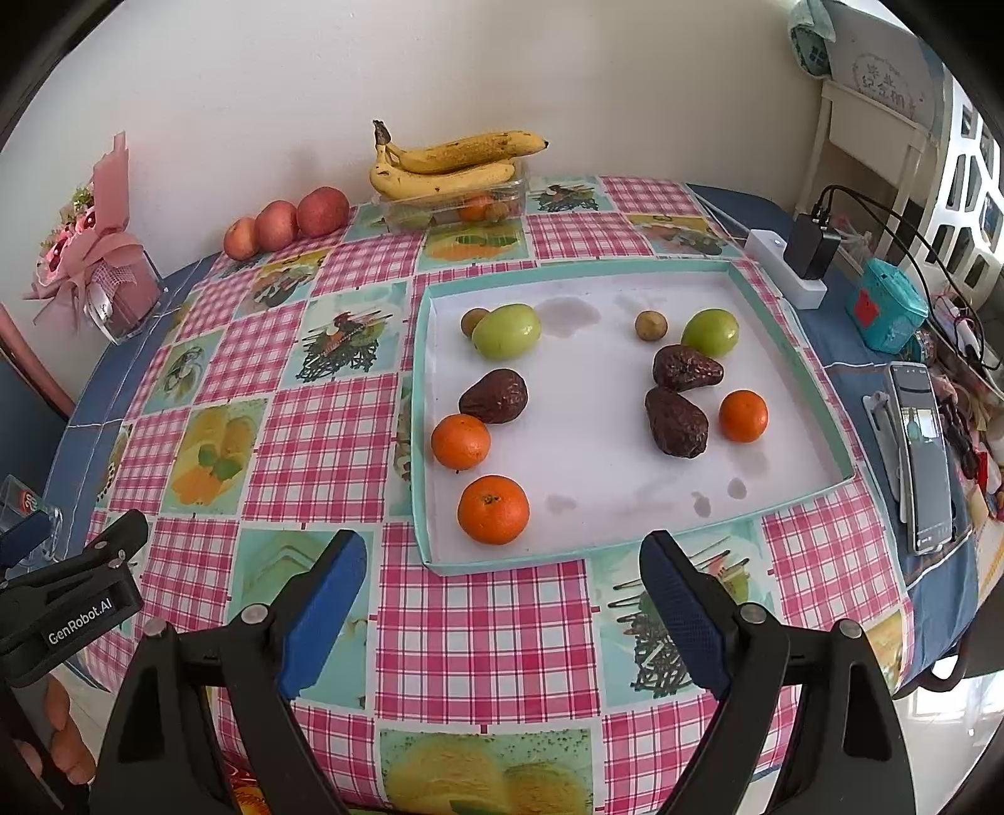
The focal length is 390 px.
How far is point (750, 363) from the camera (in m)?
0.266
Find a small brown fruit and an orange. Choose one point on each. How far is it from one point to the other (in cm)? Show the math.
Small brown fruit: at (650, 323), depth: about 27.1 cm
Orange: at (493, 510), depth: about 19.6 cm
Difference in the image plane: about 17.1 cm
Depth difference = 27.1 - 19.6 = 7.5 cm
Total distance = sqrt(difference in the image plane^2 + depth difference^2) = sqrt(17.1^2 + 7.5^2) = 18.7 cm
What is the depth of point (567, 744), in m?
0.149
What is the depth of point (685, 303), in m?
0.307
